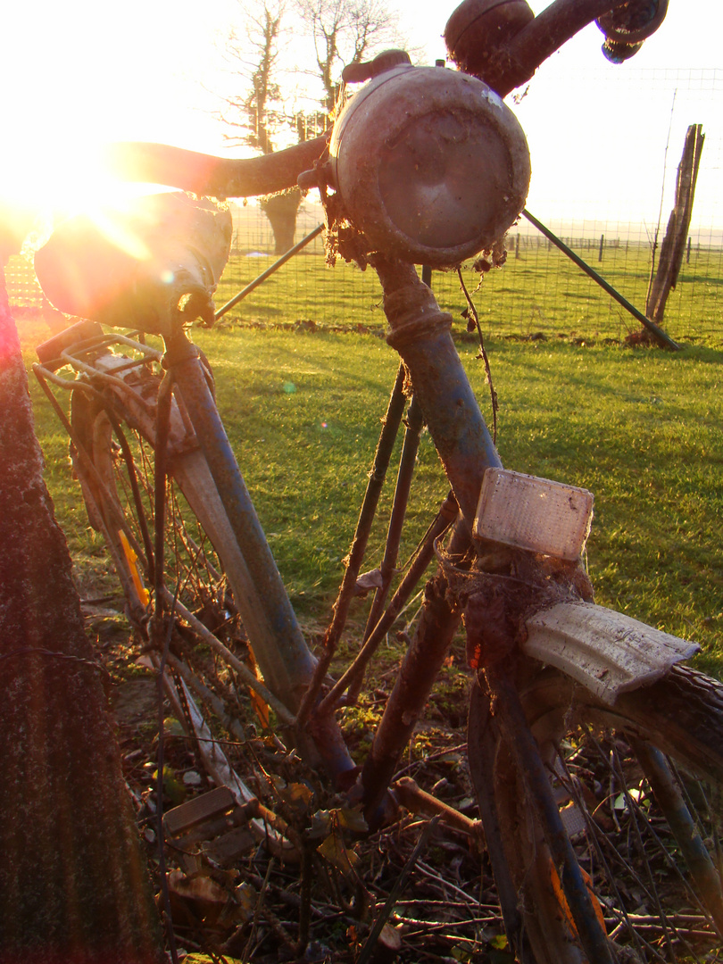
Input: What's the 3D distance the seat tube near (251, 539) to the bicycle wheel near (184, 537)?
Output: The seat tube near (251, 539) and the bicycle wheel near (184, 537) sit about 341mm from each other.
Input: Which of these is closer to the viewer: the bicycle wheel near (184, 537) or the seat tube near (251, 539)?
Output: Looking at the bicycle wheel near (184, 537) and the seat tube near (251, 539), the camera sits closer to the seat tube.
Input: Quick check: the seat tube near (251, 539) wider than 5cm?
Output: No.
